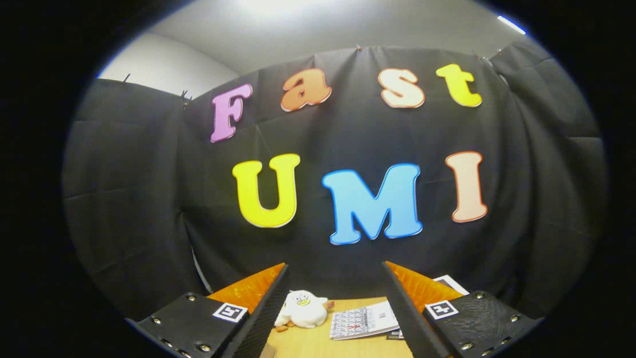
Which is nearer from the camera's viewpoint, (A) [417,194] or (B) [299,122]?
(A) [417,194]

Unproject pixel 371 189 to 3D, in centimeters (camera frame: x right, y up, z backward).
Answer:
(17.9, -4.0, -61.4)

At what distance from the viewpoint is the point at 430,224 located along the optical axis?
554 millimetres

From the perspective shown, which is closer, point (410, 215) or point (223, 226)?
point (410, 215)

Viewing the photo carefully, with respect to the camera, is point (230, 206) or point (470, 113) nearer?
point (470, 113)

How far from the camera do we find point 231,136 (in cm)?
81.6

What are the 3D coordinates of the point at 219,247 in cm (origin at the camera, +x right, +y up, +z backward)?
(-52.1, -39.3, -81.8)

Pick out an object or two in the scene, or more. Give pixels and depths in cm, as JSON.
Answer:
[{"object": "small-pattern grid", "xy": [364, 322], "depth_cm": 42.5}, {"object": "white plush duck", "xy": [302, 309], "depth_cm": 48.6}]

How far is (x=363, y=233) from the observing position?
615 millimetres

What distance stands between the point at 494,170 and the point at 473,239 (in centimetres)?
32.3

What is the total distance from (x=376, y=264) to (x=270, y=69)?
3.692 feet

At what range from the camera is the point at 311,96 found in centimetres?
70.8

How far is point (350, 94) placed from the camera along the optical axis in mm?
650

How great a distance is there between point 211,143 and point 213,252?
2.184 ft

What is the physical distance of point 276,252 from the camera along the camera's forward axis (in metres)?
0.718

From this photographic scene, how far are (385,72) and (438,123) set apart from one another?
1.045ft

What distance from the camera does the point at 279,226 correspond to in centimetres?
70.8

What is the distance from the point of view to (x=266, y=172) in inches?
29.04
